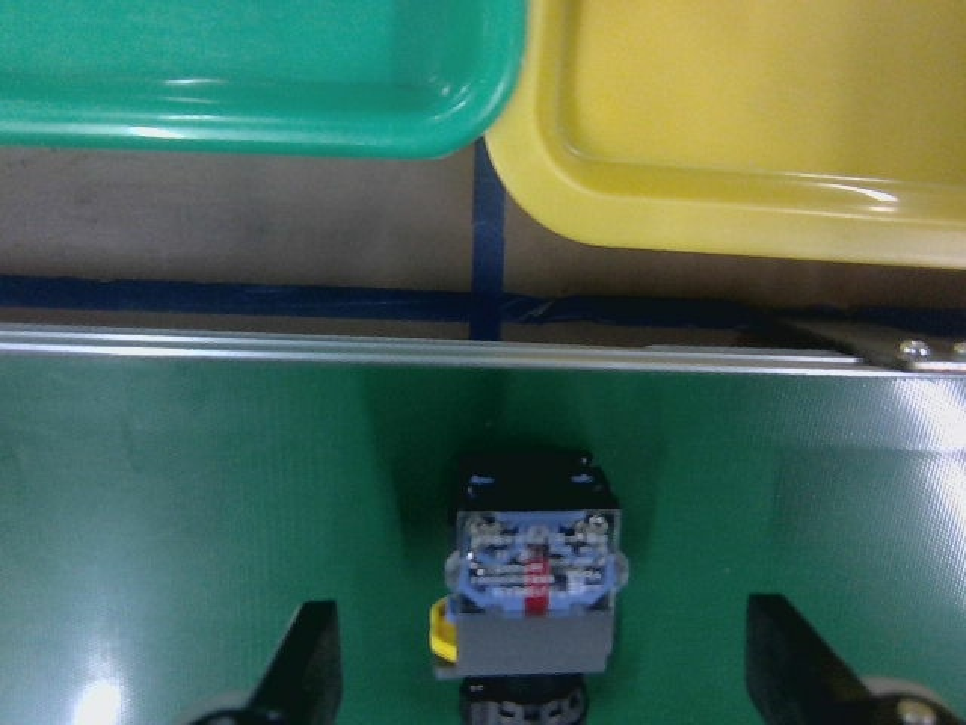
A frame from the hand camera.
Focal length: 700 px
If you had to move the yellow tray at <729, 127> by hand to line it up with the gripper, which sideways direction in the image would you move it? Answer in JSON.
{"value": "left"}

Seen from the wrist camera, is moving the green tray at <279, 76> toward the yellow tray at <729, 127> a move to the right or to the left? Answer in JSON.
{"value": "right"}

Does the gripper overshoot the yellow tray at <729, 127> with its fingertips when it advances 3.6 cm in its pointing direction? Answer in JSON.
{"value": false}

